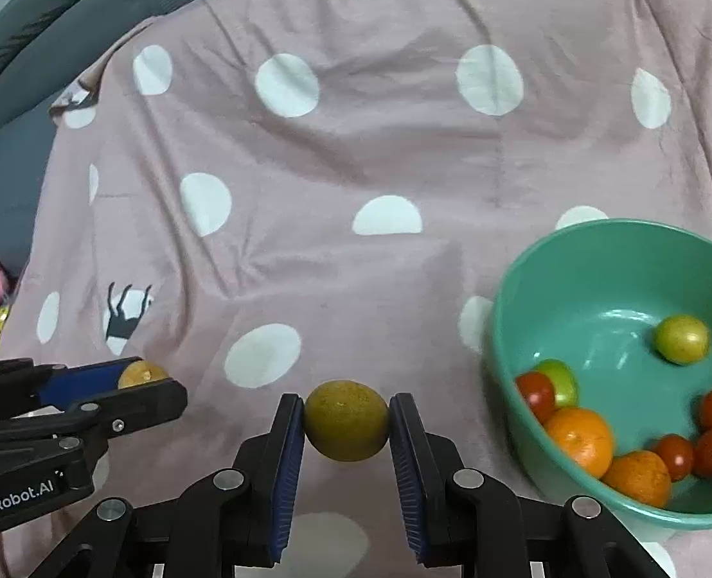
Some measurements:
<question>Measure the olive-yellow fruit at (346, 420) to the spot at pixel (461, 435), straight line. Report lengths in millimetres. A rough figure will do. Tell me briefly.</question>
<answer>About 109 mm, straight-line.</answer>
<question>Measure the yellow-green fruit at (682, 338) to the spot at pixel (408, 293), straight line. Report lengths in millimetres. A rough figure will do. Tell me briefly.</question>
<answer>About 217 mm, straight-line.</answer>
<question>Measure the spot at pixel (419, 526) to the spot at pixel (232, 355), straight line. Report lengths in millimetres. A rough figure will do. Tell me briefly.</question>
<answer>About 287 mm, straight-line.</answer>
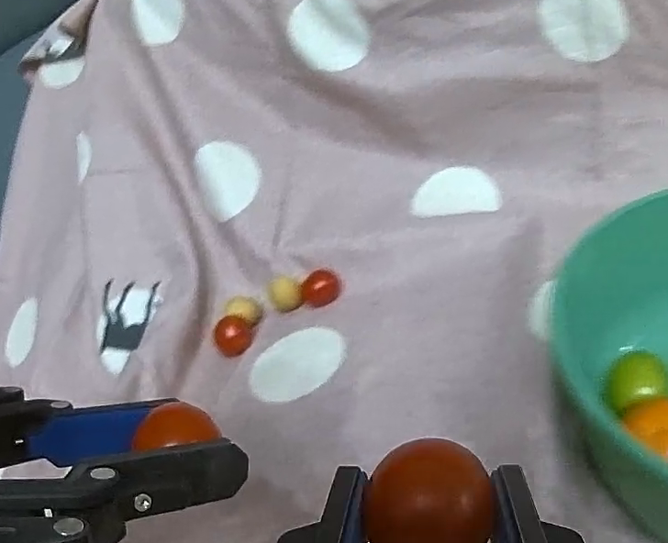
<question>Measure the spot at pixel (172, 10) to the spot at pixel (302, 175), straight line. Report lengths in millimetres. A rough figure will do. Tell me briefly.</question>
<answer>About 220 mm, straight-line.</answer>
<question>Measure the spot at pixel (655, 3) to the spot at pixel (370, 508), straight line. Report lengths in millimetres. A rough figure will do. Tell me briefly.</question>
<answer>About 422 mm, straight-line.</answer>
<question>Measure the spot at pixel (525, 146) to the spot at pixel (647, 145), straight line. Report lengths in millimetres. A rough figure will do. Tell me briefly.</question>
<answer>About 99 mm, straight-line.</answer>
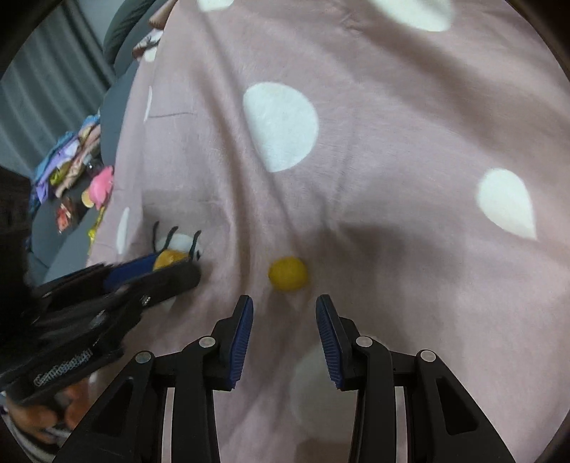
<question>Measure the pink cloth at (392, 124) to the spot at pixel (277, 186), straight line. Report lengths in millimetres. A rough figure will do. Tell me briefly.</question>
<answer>About 100 mm, straight-line.</answer>
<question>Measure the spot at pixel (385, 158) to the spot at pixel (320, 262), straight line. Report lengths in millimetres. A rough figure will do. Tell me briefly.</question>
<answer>About 88 mm, straight-line.</answer>
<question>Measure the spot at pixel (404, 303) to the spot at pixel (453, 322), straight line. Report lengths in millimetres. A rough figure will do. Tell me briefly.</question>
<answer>About 37 mm, straight-line.</answer>
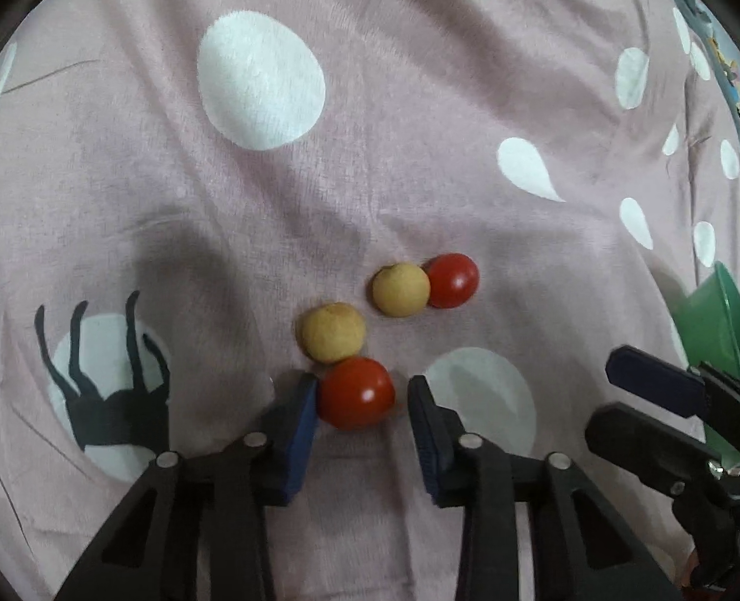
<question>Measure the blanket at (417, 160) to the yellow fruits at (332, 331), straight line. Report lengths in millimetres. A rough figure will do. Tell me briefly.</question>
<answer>About 100 mm, straight-line.</answer>
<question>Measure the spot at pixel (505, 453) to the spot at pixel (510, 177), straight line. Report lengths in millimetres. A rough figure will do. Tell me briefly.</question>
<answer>About 181 mm, straight-line.</answer>
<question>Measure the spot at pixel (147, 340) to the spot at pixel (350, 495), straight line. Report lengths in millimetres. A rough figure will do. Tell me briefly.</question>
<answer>About 100 mm, straight-line.</answer>
